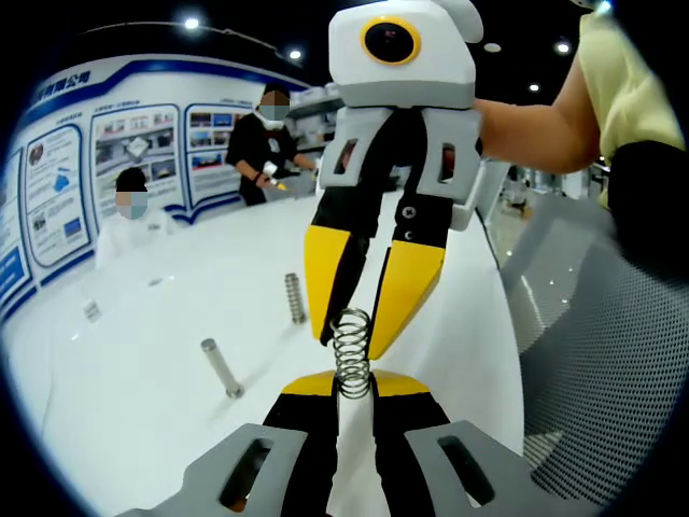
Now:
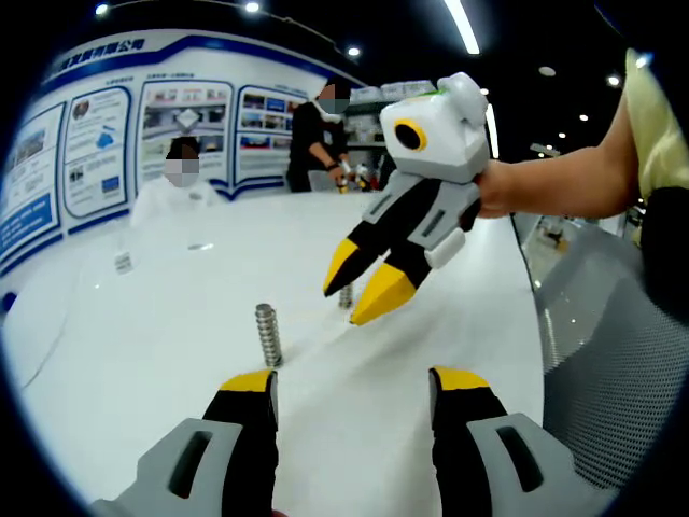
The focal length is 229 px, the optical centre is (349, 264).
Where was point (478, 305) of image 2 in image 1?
[441, 296]
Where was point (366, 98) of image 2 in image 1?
[311, 100]
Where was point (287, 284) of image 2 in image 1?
[243, 308]
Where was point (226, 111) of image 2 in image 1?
[174, 133]
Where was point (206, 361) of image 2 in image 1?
[175, 401]
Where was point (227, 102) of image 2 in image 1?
[174, 125]
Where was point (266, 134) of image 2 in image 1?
[216, 150]
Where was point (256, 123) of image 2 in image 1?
[205, 141]
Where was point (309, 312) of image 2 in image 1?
[264, 335]
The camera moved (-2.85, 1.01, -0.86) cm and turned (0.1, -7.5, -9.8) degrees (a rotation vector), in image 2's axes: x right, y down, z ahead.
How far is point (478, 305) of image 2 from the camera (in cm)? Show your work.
Same point in image 1: (441, 296)
Lens distortion: too large to triangulate
Depth by eye ≈ 27.4 cm
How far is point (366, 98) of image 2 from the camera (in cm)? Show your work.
Same point in image 1: (311, 100)
Lens distortion: too large to triangulate
Depth by eye ≈ 219.3 cm
